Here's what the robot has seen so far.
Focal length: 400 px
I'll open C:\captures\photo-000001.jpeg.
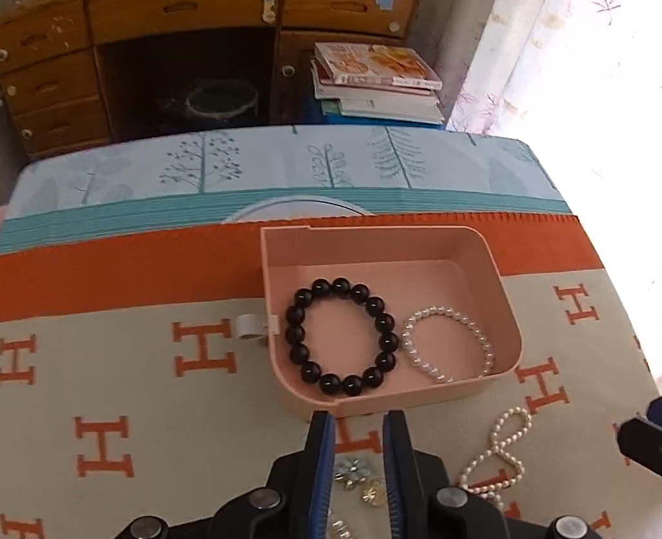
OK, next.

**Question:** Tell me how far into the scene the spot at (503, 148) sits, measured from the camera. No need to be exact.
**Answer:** 53 cm.

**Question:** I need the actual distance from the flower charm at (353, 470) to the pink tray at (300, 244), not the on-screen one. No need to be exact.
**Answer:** 19 cm.

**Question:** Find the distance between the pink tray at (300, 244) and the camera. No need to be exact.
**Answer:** 33 cm.

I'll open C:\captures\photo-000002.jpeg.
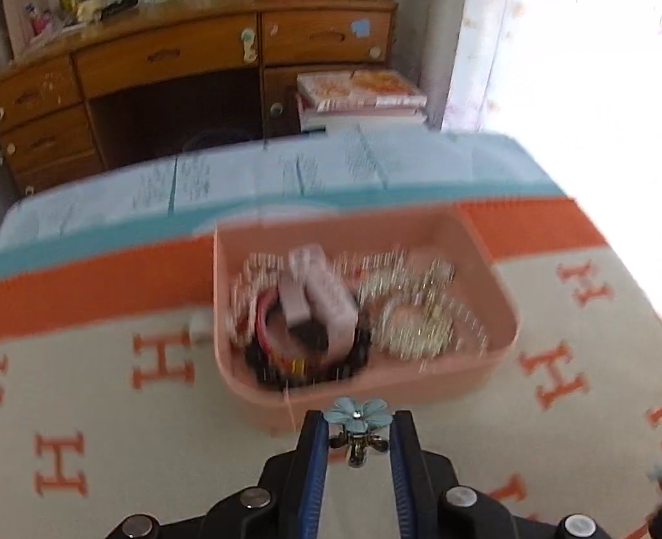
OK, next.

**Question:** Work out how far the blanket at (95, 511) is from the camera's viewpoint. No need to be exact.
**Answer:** 19 cm.

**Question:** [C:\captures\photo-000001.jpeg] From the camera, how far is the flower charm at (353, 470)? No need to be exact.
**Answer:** 26 cm.

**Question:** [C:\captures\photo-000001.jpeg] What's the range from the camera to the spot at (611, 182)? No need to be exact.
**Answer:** 45 cm.

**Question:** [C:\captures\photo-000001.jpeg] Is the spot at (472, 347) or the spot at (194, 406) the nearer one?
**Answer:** The spot at (194, 406).

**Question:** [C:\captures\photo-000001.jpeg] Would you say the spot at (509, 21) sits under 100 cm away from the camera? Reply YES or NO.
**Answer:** YES.

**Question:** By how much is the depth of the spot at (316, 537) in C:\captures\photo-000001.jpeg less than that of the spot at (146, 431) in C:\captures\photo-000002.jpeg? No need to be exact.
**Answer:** 17 cm.

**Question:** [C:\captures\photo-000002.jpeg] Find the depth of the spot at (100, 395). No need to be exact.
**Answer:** 25 cm.

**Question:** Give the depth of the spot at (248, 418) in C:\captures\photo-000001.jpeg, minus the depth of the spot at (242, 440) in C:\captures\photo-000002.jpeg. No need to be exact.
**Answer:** 5 cm.

